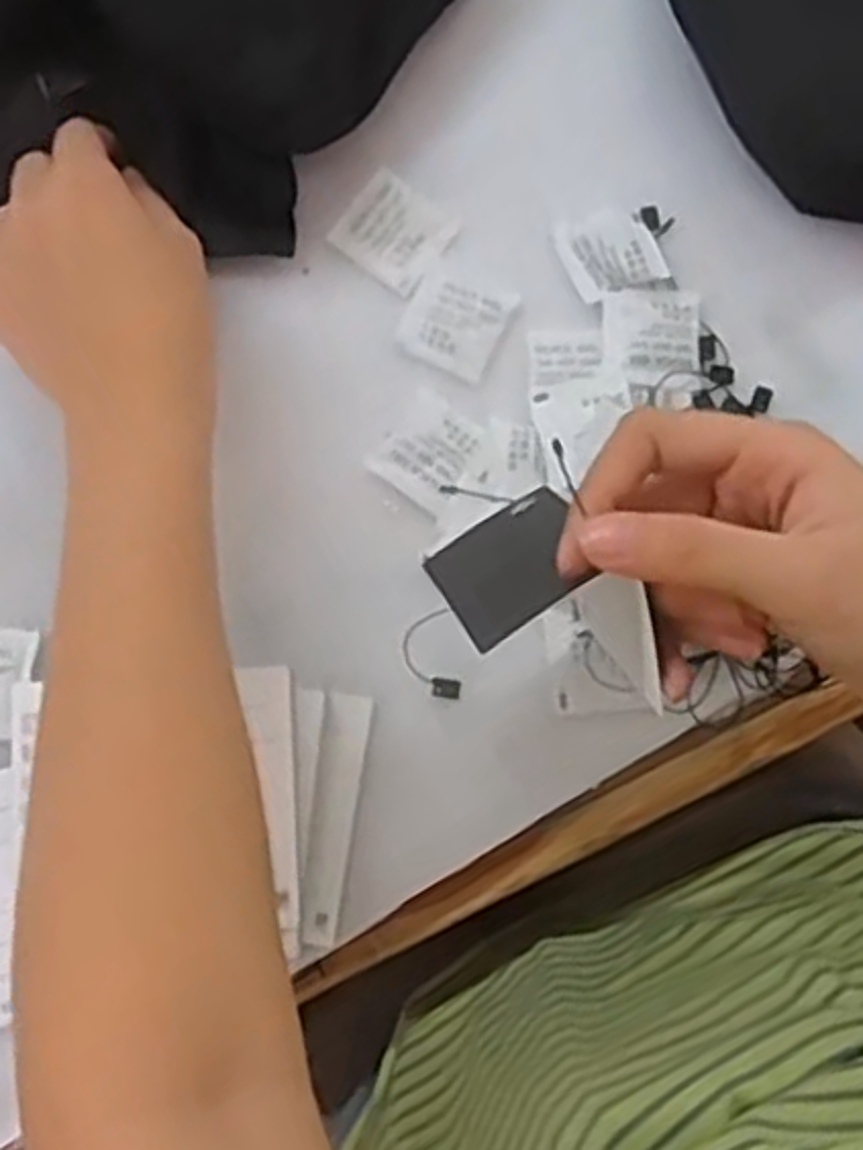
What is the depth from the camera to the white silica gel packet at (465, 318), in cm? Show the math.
Edges: (480, 275), (431, 368)
Real span across the line of sight ≈ 4.3 cm
Span in pixels = √((480 - 431)² + (368 - 275)²) = 105 px
Focal length ≈ 1250 px
Distance = focal length · real span / span in pixels = 1250 · 4.3 / 105 = 51.2 cm
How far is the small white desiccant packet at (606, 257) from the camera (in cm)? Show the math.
Edges: (561, 264), (660, 239)
Real span across the line of sight ≈ 4.2 cm
Span in pixels = √((660 - 561)² + (264 - 239)²) = 102 px
Distance = focal length · real span / span in pixels = 1250 · 4.2 / 102 = 51.5 cm
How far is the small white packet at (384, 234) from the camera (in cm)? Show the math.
Edges: (351, 199), (437, 264)
Real span across the line of sight ≈ 4.4 cm
Span in pixels = √((437 - 351)² + (264 - 199)²) = 108 px
Distance = focal length · real span / span in pixels = 1250 · 4.4 / 108 = 50.9 cm
